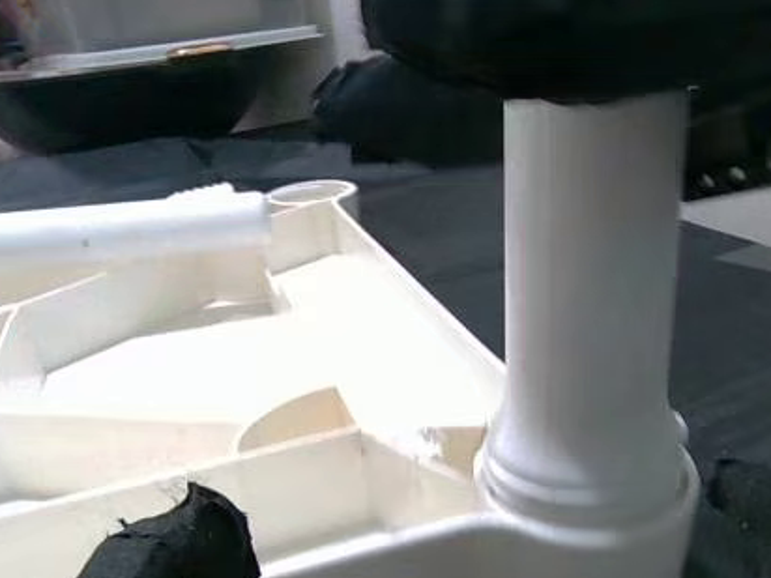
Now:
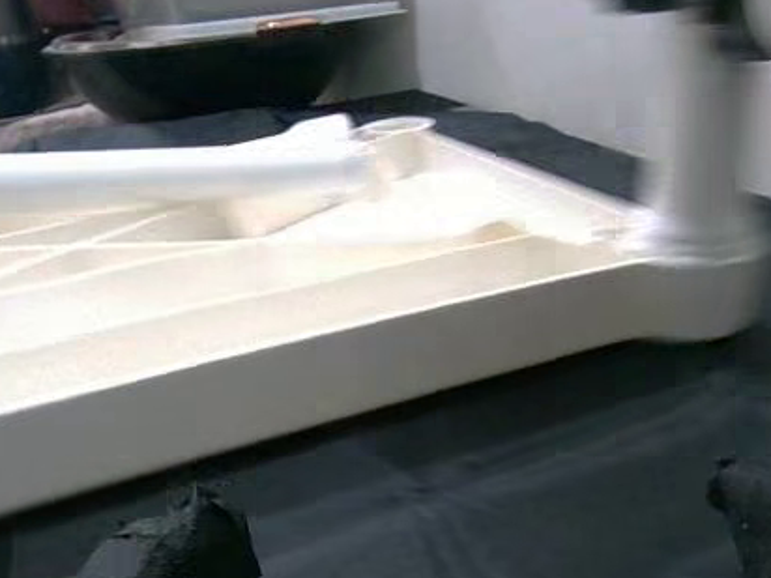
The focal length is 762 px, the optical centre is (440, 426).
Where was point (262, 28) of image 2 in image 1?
[173, 56]
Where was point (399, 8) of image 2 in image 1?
[315, 32]
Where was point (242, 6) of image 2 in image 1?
[151, 32]
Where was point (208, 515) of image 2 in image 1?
on the gripper
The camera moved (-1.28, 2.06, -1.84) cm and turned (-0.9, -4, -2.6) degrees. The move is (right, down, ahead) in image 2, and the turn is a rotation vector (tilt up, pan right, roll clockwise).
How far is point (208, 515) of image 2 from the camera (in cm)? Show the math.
Same point in image 1: it moves with the camera, so can't triangulate
Depth by eye ≈ 9.2 cm
